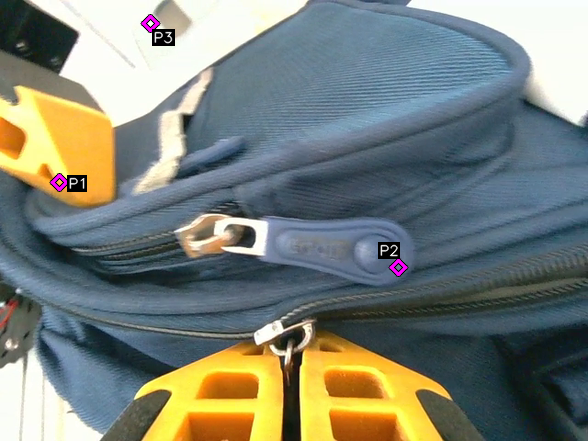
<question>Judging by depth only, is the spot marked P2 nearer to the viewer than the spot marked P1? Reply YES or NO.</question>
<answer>YES</answer>
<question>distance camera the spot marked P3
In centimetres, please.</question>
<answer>45.7 cm</answer>
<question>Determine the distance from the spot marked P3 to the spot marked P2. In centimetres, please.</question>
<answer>50.8 cm</answer>
